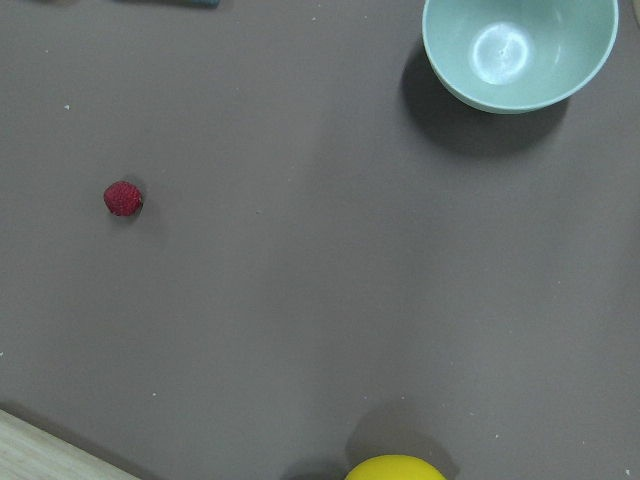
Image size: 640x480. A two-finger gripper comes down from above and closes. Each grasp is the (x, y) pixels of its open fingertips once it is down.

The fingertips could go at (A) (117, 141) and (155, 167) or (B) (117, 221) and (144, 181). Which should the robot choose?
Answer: B

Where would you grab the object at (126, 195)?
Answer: [[122, 227], [137, 173]]

